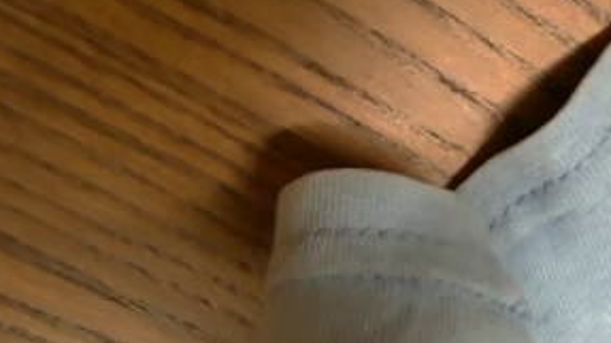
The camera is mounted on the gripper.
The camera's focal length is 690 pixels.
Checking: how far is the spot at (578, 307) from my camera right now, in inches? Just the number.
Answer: 4.9
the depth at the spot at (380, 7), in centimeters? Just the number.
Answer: 11.2
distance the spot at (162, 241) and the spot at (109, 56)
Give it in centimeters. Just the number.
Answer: 3.1
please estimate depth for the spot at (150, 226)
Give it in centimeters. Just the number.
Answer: 11.8
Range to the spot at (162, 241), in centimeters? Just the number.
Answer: 11.9
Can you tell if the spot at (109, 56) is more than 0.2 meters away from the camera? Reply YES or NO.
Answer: NO
